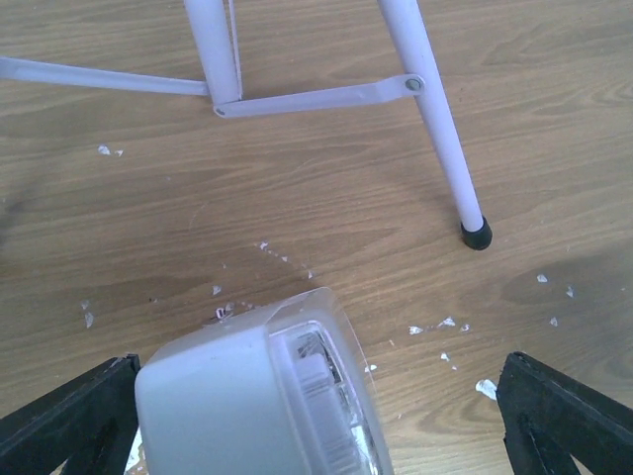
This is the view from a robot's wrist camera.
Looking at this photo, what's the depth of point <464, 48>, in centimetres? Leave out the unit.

34.0

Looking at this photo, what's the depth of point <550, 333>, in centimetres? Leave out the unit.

27.2

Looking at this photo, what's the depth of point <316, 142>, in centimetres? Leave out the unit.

30.2

